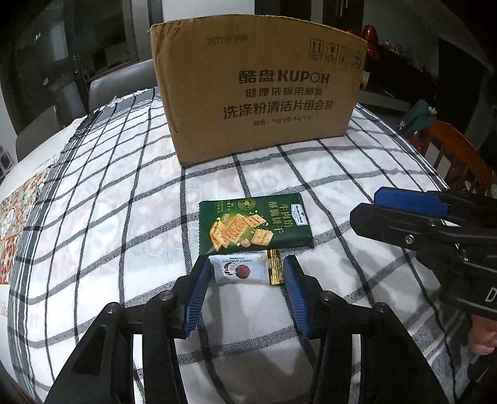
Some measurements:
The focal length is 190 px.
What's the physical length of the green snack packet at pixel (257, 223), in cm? Approximately 8.4 cm.
